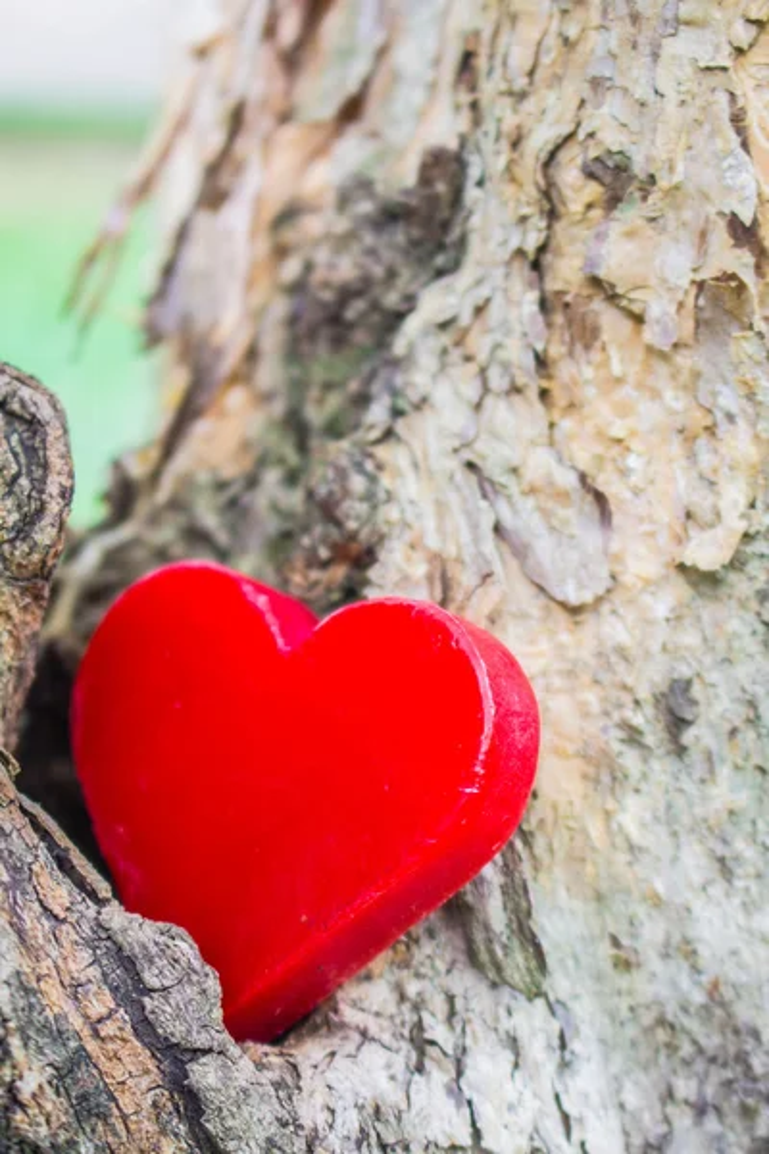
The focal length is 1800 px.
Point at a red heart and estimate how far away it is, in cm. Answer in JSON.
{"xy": [297, 774], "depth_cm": 27.9}
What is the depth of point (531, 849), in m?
0.29
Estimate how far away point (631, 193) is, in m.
0.29
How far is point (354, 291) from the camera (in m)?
0.35
